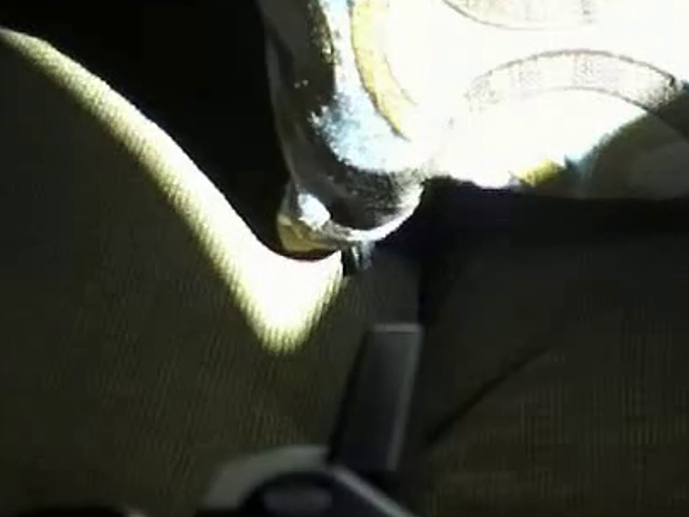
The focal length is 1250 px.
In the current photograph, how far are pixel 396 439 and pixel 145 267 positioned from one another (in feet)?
1.77

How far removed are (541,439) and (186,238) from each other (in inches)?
8.67

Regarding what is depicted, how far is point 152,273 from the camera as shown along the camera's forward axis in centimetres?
65.6

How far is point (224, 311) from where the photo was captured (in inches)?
25.51

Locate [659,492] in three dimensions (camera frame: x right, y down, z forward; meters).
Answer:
(0.139, 0.104, 0.540)

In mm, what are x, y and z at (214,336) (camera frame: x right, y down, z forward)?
(-63, 39, 640)

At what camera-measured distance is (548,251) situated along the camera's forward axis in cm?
64.7

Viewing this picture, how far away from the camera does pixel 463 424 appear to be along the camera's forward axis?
23.77 inches

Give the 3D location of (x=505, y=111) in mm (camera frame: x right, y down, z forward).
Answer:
(77, -70, 590)

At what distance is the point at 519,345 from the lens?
616mm

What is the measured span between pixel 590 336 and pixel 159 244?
22.8 centimetres

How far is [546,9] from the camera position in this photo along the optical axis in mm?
548

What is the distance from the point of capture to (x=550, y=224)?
0.66 metres

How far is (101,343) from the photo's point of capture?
0.63 m

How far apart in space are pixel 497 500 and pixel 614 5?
0.23 meters

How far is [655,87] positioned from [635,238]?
94mm

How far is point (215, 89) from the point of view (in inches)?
29.77

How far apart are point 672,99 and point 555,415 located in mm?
156
